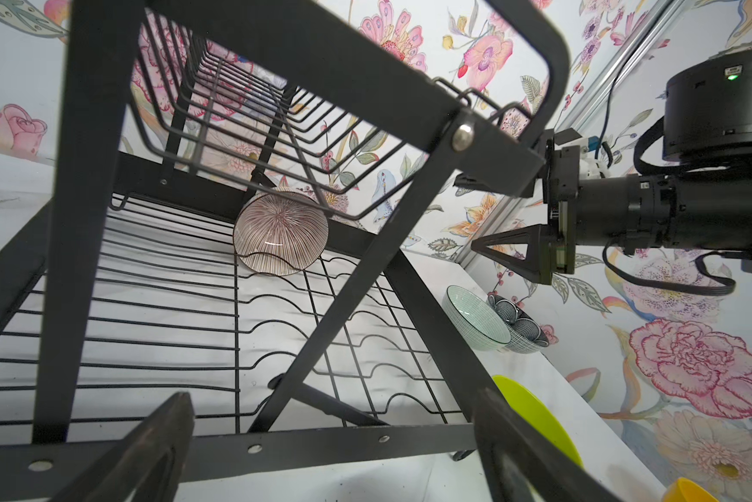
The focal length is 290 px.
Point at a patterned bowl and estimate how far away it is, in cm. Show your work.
Location: (282, 230)
Edges: (235, 223), (322, 251)
Span in the image = √((322 - 235)² + (251 - 223)²) = 91 px
Real span ≈ 11.5 cm
Distance from the camera = focal length × real span / span in the image = 290 × 11.5 / 91 = 36.6 cm
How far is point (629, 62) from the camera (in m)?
0.607
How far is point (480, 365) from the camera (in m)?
0.337
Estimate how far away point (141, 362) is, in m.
0.226
